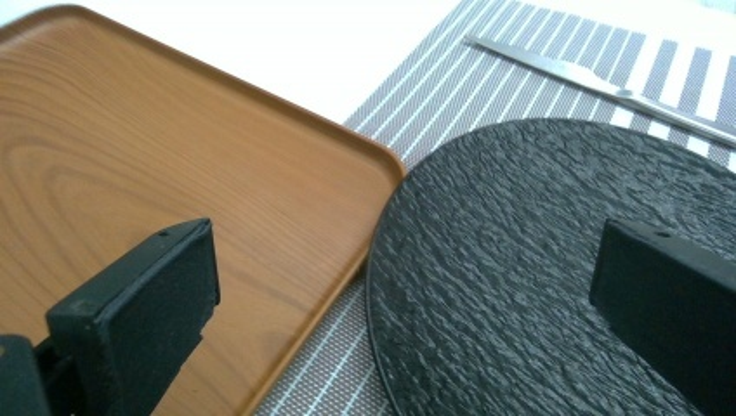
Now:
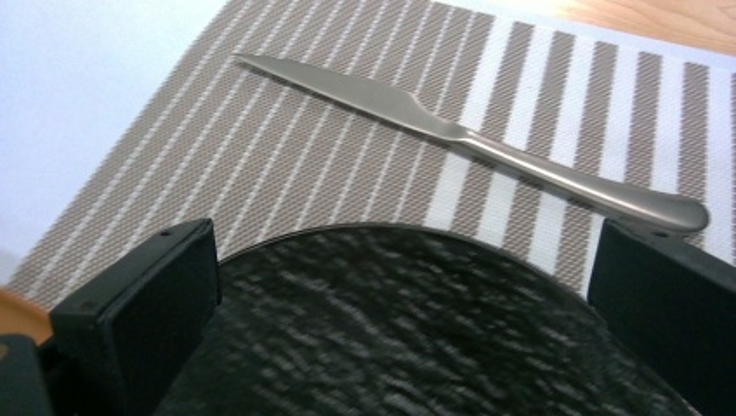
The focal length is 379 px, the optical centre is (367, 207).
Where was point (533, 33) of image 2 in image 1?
[678, 47]
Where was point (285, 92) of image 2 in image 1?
[498, 61]
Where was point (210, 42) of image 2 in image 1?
[443, 30]
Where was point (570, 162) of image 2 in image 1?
[712, 118]
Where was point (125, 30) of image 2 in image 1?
[384, 18]
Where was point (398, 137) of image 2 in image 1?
[579, 94]
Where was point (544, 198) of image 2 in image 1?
[692, 138]
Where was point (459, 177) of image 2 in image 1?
[626, 120]
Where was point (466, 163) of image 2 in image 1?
[630, 114]
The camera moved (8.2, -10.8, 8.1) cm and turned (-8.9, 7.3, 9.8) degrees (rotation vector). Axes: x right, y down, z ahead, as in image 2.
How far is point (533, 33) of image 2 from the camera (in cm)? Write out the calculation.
In image 1: (678, 47)
Lens distortion: small
With the camera's turn undone = (678, 47) rotated by (8.9, -7.3, -9.8) degrees = (592, -58)
Disparity in y = -58 - 33 = -91 px
Pixels from centre = -58 - 207 = -265 px
Depth = (focal length · move down - pixels from centre · move ahead) / disparity = (379 · (-10.8) - (-265) · 8.1) / (-91) = (-4093.2 - (-2146.5)) / (-91) = -1946.7 / (-91) = 21.4 cm
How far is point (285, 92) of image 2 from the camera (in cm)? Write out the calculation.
In image 1: (498, 61)
Lens distortion: small
With the camera's turn undone = (498, 61) rotated by (8.9, -7.3, -9.8) degrees = (421, -23)
Disparity in x = 421 - 285 = 136 px
Pixels from centre = 421 - 367 = 54 px
Depth = (focal length · move right - pixels from centre · move ahead) / disparity = (379 · 8.2 - 54 · 8.1) / 136 = (3107.8 - 437.4) / 136 = 2670.4 / 136 = 19.6 cm
